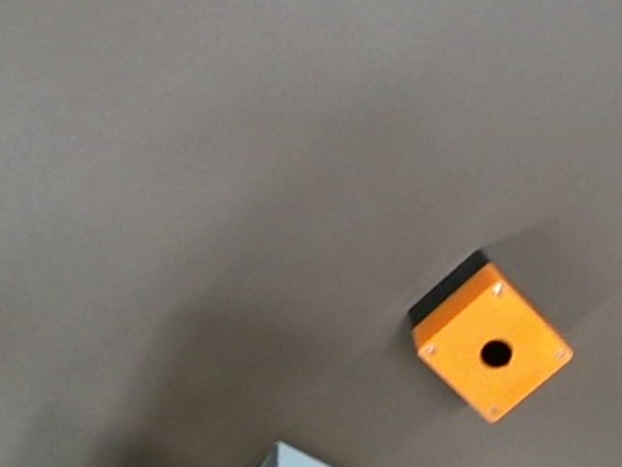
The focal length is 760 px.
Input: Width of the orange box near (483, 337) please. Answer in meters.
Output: About 0.096 m, judging by the image.
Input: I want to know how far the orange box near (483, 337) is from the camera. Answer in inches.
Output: I'd estimate 19.4 in.
